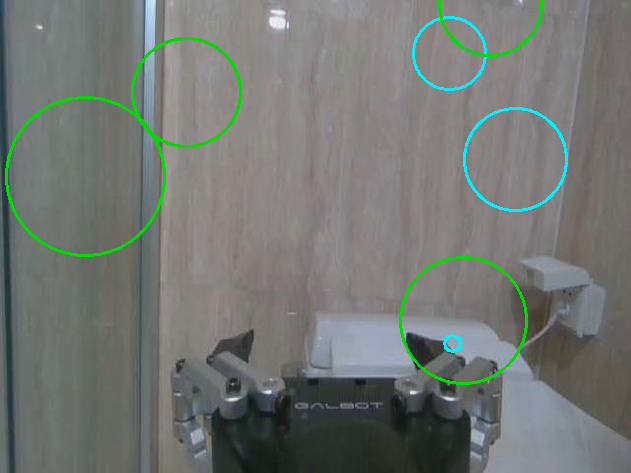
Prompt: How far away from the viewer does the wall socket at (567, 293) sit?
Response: Roughly 29.9 inches from the viewpoint.

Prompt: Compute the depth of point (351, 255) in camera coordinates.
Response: About 31.6 inches.

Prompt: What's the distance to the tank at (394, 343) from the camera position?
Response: It's about 24.3 inches away.

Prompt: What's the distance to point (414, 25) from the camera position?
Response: Approximately 31.2 inches.

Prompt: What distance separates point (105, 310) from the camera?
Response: 26.6 inches from the camera.

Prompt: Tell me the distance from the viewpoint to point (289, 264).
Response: Its depth is about 31.0 inches.

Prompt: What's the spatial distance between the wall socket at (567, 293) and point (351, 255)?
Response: Around 20.7 inches, point to point.

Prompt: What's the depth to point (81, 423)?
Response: It's 27.1 inches away.

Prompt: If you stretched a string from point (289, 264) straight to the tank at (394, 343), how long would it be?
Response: Roughly 11.7 inches.

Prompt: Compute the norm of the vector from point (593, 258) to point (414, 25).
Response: It's about 24.3 inches.

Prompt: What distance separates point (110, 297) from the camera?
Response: Point (110, 297) sits about 26.8 inches away.

